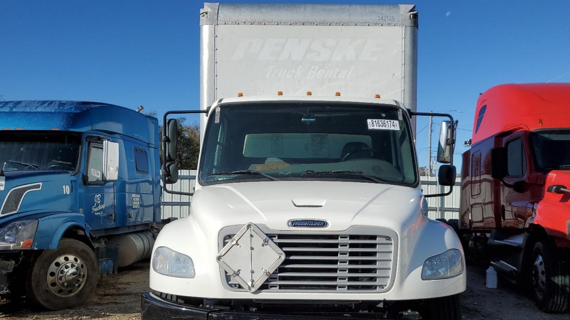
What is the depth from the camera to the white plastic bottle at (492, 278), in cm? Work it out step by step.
Edge pixels: (491, 265), (491, 289)
Physical span parallel to the image plane ~ 39.6 cm
Span in pixels = 289 - 265 = 24 px
Focal length ~ 470 px
Distance = focal length * physical span / span in pixels = 470 * 39.6 / 24 = 775.5 cm
